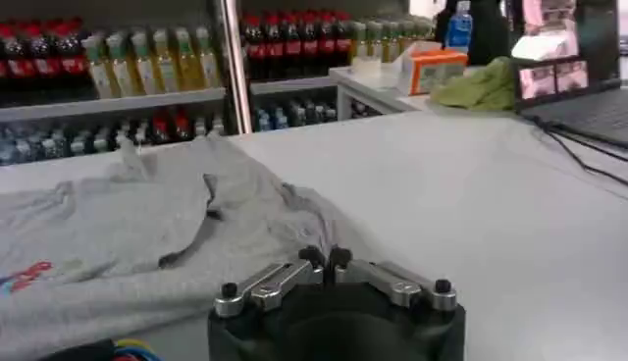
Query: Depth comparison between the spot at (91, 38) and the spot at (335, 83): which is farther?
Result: spot at (335, 83)
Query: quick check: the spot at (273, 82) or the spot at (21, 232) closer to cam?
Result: spot at (21, 232)
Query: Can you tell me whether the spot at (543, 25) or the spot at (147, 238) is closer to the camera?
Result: spot at (147, 238)
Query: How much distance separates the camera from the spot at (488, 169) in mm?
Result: 441
